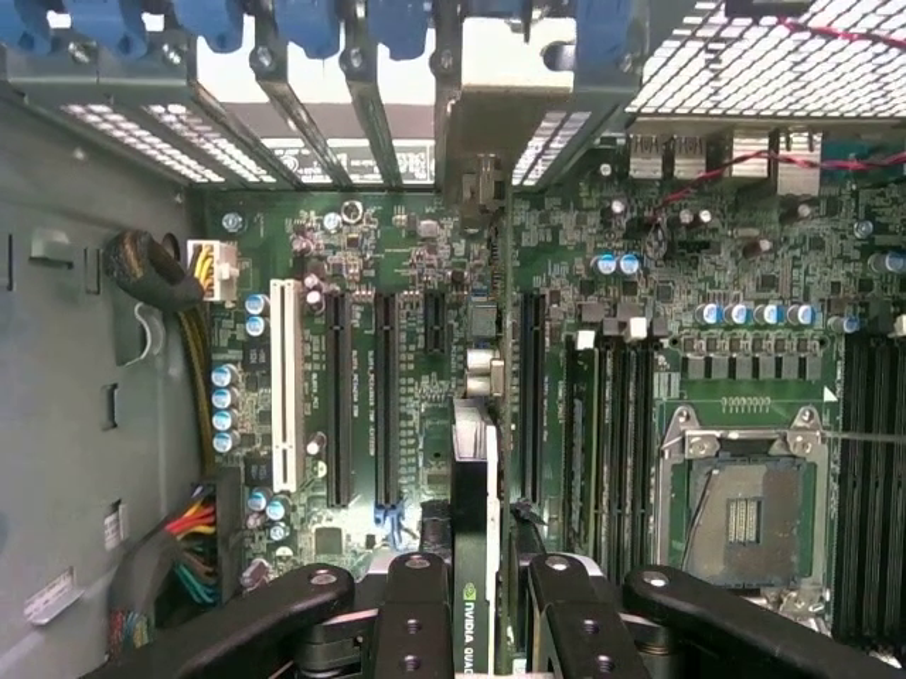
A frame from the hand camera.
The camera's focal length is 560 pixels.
> Tell me how wide the CPU socket at pixel x=743, y=515 is.
3.0 inches
> The gpu at pixel x=474, y=543 and the CPU socket at pixel x=743, y=515: distance?
6.7 inches
> Depth estimate for the gpu at pixel x=474, y=543, please.
5.1 inches
